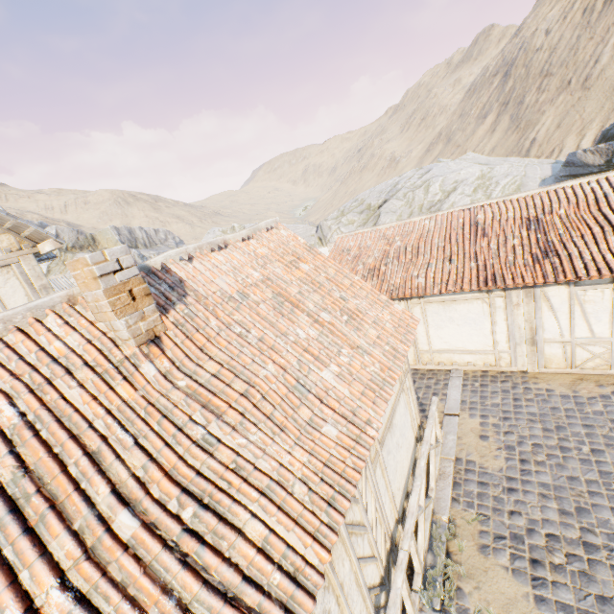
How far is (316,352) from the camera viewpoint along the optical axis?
196 inches

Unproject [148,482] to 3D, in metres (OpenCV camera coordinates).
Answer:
(-1.51, 1.66, 2.91)

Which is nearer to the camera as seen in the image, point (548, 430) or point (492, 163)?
point (548, 430)

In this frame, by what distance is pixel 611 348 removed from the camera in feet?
25.0

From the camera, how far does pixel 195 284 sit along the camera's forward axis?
5.03m

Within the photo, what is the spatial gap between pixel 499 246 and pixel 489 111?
53778 millimetres

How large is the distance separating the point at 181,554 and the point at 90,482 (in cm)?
102

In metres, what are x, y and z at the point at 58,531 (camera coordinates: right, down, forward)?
(-1.94, 1.76, 2.40)

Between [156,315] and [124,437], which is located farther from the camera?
[156,315]

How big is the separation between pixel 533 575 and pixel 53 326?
25.1 ft

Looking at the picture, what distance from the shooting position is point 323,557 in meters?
2.99

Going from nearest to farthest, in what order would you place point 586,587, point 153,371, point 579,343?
point 153,371 → point 586,587 → point 579,343

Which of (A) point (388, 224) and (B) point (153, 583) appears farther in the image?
(A) point (388, 224)

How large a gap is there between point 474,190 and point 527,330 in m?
14.0

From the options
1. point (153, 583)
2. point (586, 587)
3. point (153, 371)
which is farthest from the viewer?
point (586, 587)

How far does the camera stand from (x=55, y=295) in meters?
3.78

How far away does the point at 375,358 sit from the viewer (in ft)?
18.3

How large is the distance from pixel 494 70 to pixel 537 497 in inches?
2890

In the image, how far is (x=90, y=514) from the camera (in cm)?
253

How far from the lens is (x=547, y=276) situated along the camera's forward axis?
22.9 feet

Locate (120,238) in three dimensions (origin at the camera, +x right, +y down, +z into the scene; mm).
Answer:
(-26307, -9671, 43281)

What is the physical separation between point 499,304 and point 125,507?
9.18 meters

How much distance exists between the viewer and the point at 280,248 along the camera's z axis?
6.89m
